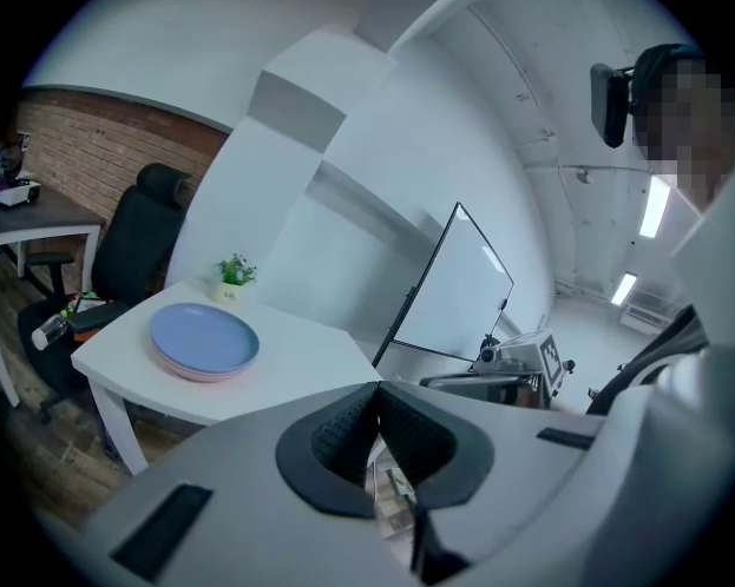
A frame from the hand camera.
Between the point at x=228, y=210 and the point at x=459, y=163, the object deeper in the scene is the point at x=459, y=163.
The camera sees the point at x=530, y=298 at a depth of 227.6 cm.
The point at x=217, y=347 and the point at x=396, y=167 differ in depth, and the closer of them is the point at x=217, y=347.
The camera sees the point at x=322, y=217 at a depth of 92.8 cm.
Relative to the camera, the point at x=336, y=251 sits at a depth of 101.4 cm.
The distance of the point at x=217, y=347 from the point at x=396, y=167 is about 110.8 cm.
